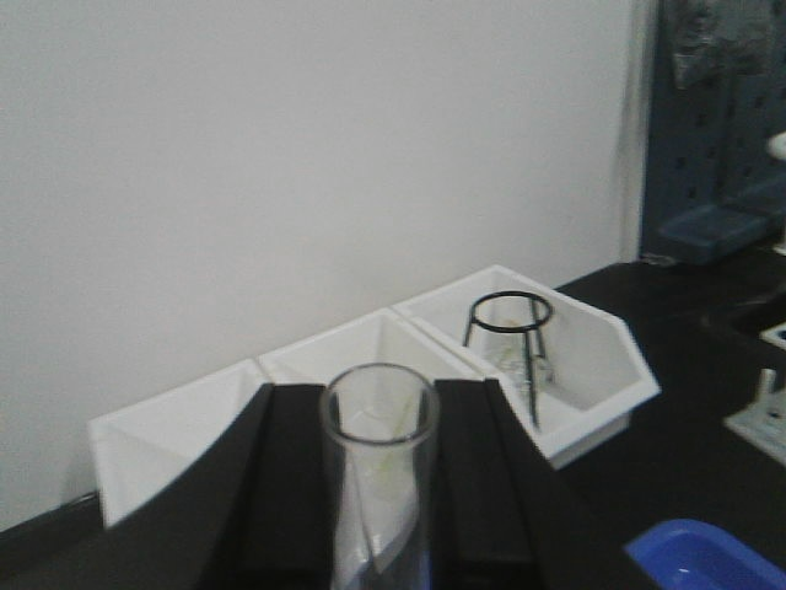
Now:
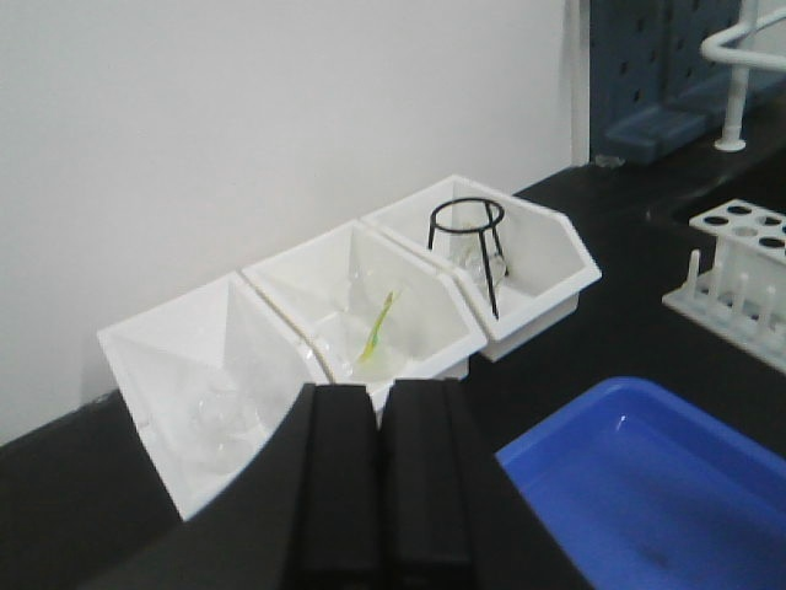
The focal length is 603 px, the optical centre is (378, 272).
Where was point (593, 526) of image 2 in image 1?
out of view
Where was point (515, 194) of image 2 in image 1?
[557, 290]
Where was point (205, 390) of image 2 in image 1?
hidden
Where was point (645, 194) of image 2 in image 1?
[702, 299]
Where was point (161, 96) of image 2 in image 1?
[190, 169]
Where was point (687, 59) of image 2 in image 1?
[746, 158]
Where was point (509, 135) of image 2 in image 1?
[553, 227]
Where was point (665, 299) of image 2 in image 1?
[728, 422]
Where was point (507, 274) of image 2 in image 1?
[550, 381]
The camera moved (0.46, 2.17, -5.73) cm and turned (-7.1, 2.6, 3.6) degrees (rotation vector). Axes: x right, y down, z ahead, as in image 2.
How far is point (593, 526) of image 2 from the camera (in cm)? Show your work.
Same point in image 1: out of view, so can't triangulate
Depth ≈ 47.6 cm
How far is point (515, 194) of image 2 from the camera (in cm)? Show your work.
Same point in image 1: (557, 290)
Lens distortion: small
With the camera's turn undone = (557, 290) rotated by (7.1, -2.6, -3.6) degrees = (527, 205)
Shift in x = 527 - 515 = 12 px
Pixels from centre = 527 - 378 = 149 px
Depth = (focal length * move right - pixels from centre * move ahead) / shift = (603 * 0.46 - 149 * (-5.73)) / 12 = (277.38 - (-853.77)) / 12 = 1131.15 / 12 = 94.3 cm
